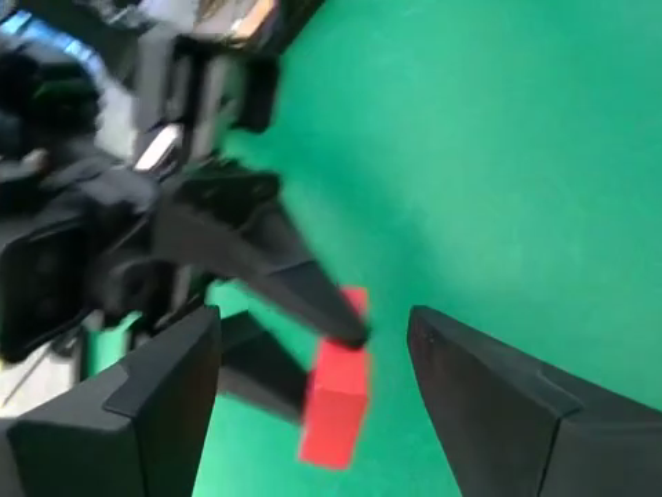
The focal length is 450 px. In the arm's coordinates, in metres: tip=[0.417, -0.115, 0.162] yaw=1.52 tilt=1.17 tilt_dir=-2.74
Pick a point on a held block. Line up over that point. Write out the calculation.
Held block: pixel (338, 401)
Where the gripper would land: (561, 443)
Error right in the picture: about -0.020 m
Error up in the picture: about -0.006 m (measured in the arm's xy plane; from this camera angle, the point appears above the landing spot)
Picture right, in the arm's axes = (cos(yaw), sin(yaw)) = (cos(1.52), sin(1.52)) = (0.051, 0.999)
Picture up, in the arm's axes = (-sin(yaw), cos(yaw)) = (-0.999, 0.051)
Move = error right * picture right + error up * picture up = -0.020 * (0.051, 0.999) + (-0.006) * (-0.999, 0.051) = (0.005, -0.020) m
Target = tip + move = (0.417, -0.115) + (0.005, -0.020) = (0.422, -0.135) m
Distance to move = sqrt(0.005^2 + (-0.020)^2) = 0.021 m
Already lined up (within 0.02 m)? 0.021 >= 0.02, so no
